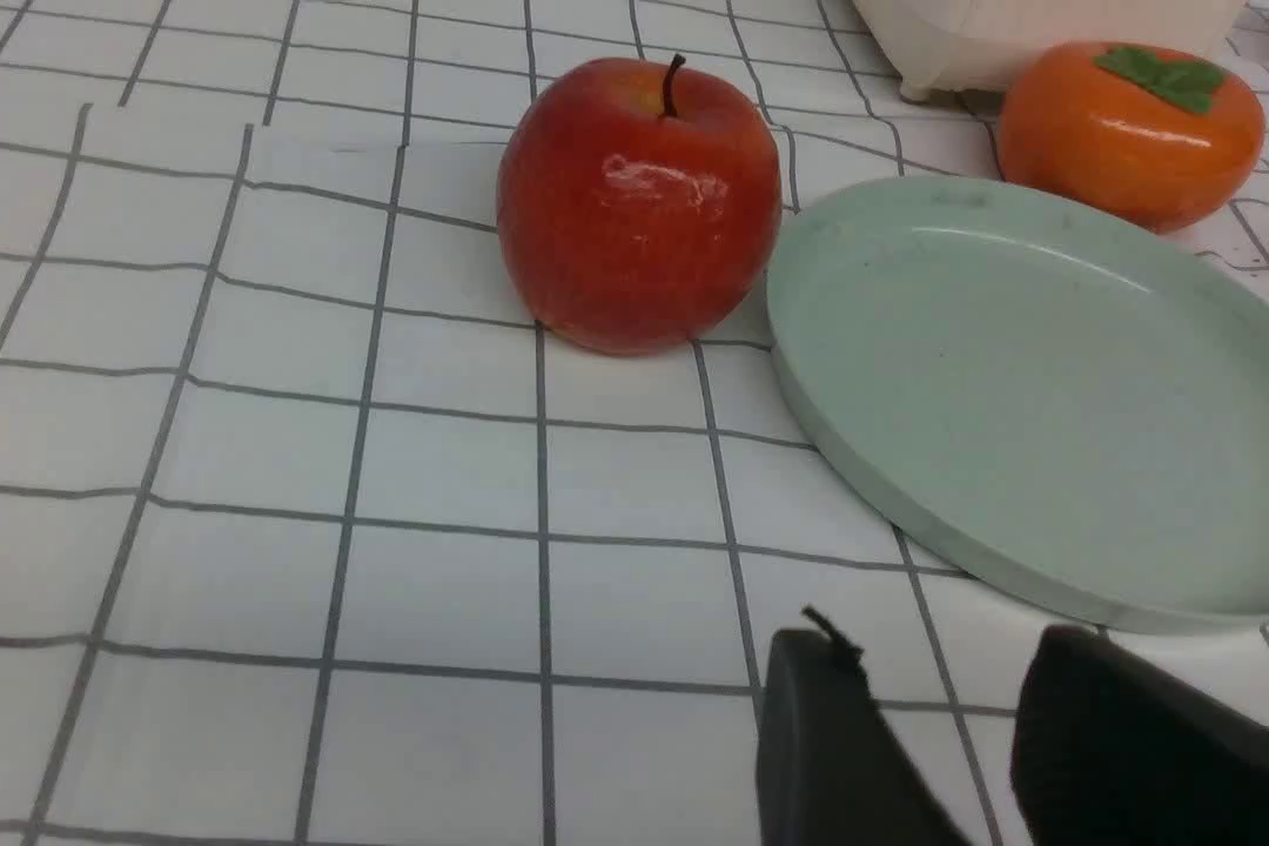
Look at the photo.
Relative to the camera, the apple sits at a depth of 0.261 meters.
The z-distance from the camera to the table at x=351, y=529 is 0.249 meters.
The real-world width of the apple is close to 0.075 meters.
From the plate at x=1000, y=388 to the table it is 0.196 meters.
